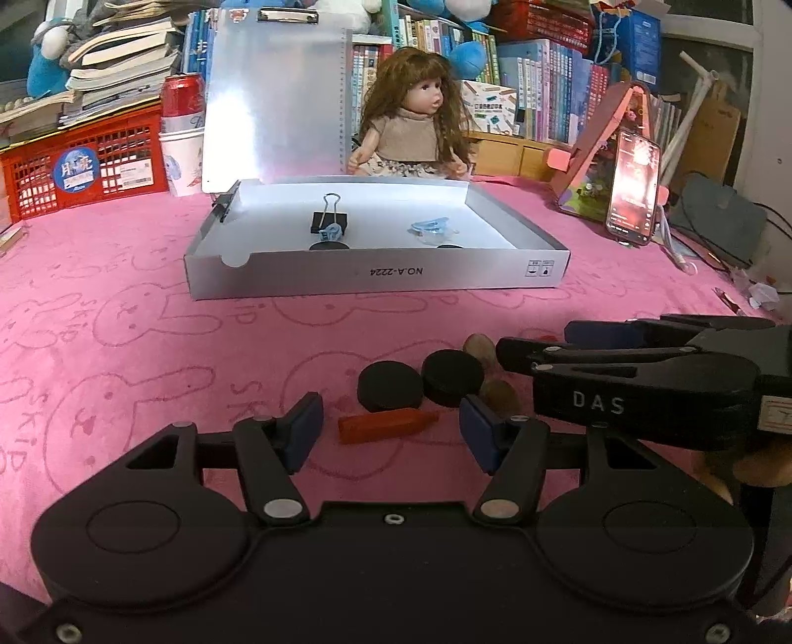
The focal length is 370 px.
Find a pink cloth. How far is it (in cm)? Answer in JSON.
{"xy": [149, 322], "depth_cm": 20.9}
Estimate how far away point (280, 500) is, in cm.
6.2
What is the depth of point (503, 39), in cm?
61.2
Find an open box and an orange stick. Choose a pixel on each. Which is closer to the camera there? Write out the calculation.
Open box: at (376, 280), depth ~ 25.8 cm
Orange stick: at (387, 425), depth ~ 15.8 cm
Compare the depths: 15.8 < 25.8
Closer: orange stick
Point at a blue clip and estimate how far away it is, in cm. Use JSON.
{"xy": [431, 228], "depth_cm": 35.9}
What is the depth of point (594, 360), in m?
0.128
